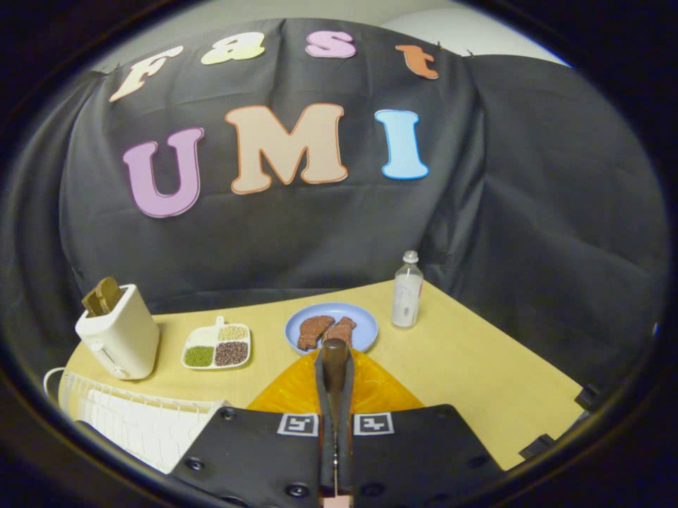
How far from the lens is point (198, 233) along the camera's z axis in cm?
67.1

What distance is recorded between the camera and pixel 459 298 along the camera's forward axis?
3.550ft

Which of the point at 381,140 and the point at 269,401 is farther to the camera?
the point at 381,140

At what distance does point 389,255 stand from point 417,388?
60.4 cm

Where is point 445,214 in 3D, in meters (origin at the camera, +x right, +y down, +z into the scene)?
(0.463, -0.202, 0.917)

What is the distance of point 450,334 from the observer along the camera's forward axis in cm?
46.5

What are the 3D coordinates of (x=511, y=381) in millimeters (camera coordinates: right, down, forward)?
(337, 276, 281)

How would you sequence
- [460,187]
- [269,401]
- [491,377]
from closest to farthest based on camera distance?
[269,401] → [491,377] → [460,187]

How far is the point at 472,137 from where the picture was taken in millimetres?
838

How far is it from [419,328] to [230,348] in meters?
0.441

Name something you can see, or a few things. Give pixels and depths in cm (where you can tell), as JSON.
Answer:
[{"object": "blue plate", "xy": [365, 335], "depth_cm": 48.5}, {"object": "white wire dish rack", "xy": [128, 416]}, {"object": "white toaster", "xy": [119, 336]}, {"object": "orange plate", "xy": [293, 391], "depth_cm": 8.5}, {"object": "brown wooden spoon", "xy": [335, 351], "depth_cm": 11.2}, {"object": "clear bottle", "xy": [407, 291]}]

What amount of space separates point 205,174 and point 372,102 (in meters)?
0.667

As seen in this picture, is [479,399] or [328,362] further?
[479,399]

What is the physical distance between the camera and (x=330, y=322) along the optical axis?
1.758 feet

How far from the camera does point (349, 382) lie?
95 mm

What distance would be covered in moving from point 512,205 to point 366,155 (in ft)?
2.208

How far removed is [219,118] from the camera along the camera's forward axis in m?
0.559

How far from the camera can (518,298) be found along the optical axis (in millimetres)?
782
